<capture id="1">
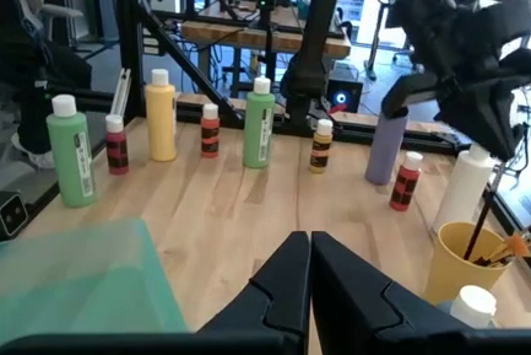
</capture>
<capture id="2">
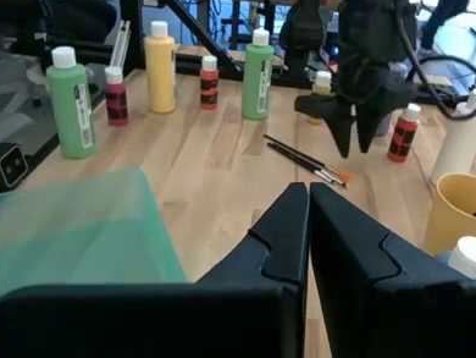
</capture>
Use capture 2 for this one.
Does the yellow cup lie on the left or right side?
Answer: right
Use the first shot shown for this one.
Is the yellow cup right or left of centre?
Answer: right
